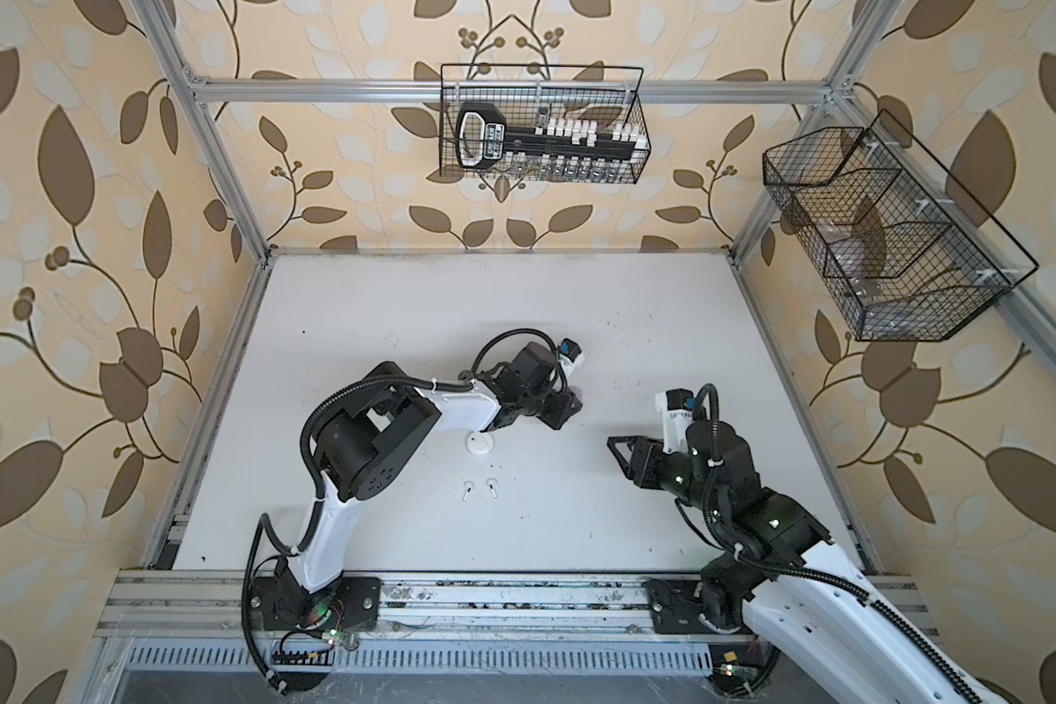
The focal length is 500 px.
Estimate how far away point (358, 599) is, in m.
0.75
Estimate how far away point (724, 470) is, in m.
0.58
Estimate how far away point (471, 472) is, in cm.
89.2
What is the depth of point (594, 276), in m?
1.21
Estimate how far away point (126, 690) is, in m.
0.70
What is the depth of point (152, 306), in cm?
86.9
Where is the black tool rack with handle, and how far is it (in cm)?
(484, 137), 84.7 cm
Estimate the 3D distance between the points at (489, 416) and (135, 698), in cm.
62.2
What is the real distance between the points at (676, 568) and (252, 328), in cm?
94.0
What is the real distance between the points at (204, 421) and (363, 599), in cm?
49.3
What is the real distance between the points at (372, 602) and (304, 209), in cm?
82.7
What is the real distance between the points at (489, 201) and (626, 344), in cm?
44.0
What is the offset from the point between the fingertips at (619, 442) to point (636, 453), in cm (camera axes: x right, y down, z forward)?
-0.2, -0.8, -8.7
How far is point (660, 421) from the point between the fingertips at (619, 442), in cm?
10.3
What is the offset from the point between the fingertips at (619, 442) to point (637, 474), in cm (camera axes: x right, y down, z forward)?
-0.7, 1.6, -10.6
